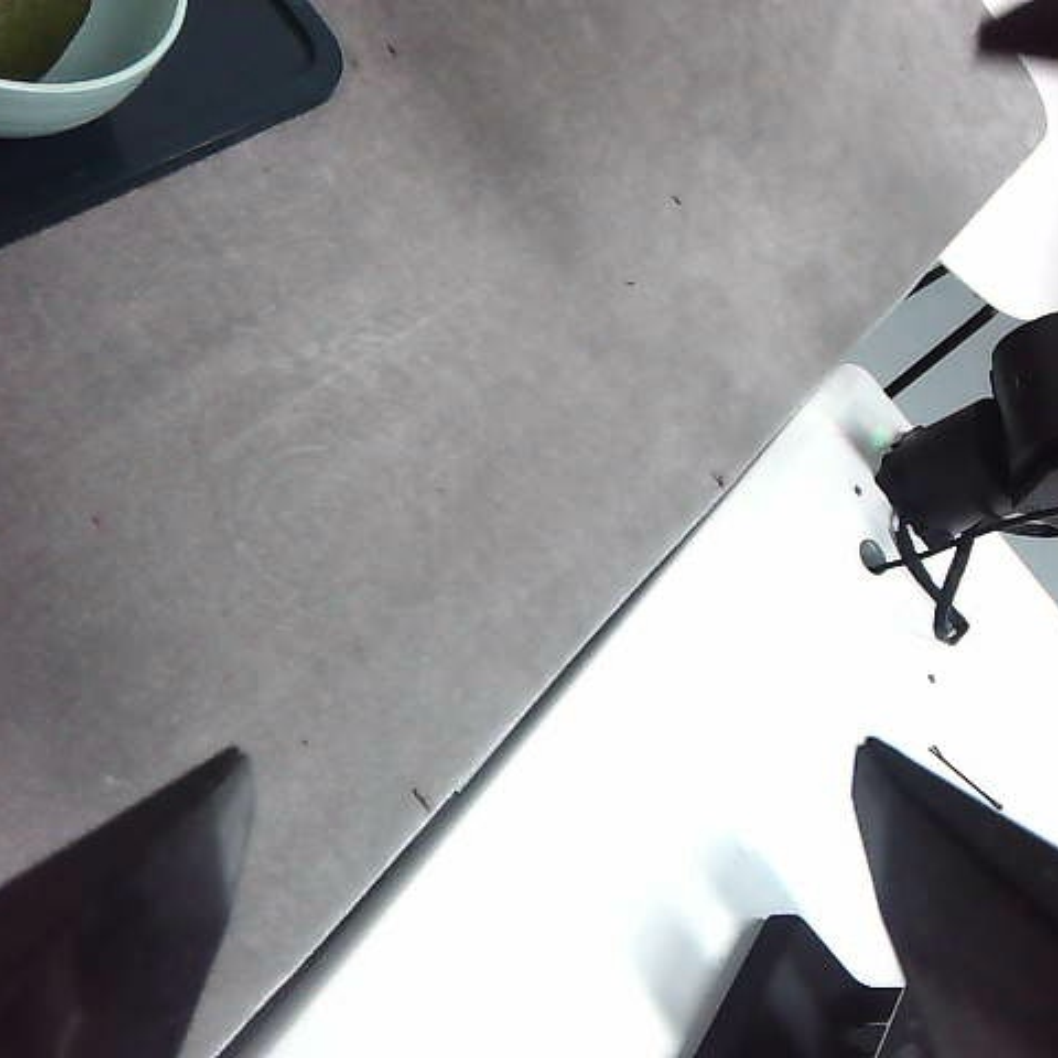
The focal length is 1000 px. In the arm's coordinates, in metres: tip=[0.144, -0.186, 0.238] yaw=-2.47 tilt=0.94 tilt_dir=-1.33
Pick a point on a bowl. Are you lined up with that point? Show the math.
Bowl: at (58, 91)
Where the gripper would land if lowered straight down: (186, 923)
Offset right in the picture ≈ -0.086 m
Offset up in the picture ≈ 0.223 m
Picture right, in the arm's axes = (cos(yaw), sin(yaw)) = (cos(-2.47), sin(-2.47)) = (-0.783, -0.622)
Picture up, in the arm's axes = (-sin(yaw), cos(yaw)) = (0.622, -0.783)
Move = offset right · picture right + offset up · picture up = -0.086 · (-0.783, -0.622) + 0.223 · (0.622, -0.783) = (0.206, -0.121) m
New position = tip + move = (0.144, -0.186) + (0.206, -0.121) = (0.350, -0.307) m
Length of the move = √(0.206² + (-0.121)²) = 0.239 m
Lined up (within 0.02 m)? 0.239 ≥ 0.02, so no
